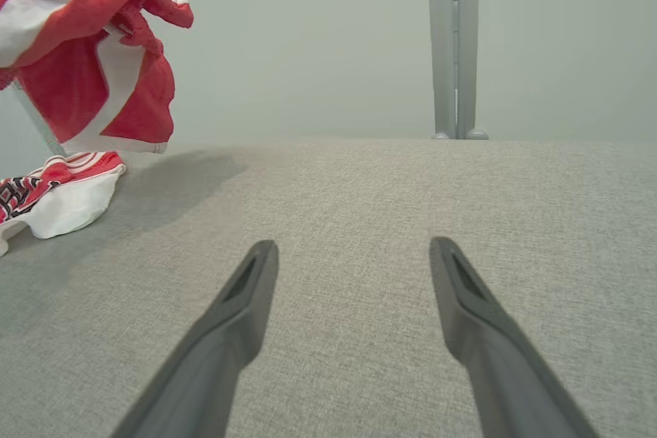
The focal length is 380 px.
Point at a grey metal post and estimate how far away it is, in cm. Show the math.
Position in the image: (455, 36)
Edges: (431, 41), (478, 39)
Apparent size = √((478 − 431)² + (41 − 39)²) = 47 px
Real size ≈ 7.5 cm
Depth = focal length × real size ÷ apparent size = 380 × 7.5 ÷ 47 = 60.6 cm
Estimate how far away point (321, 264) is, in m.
0.249
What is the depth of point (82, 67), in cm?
32.2
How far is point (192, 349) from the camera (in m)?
0.072
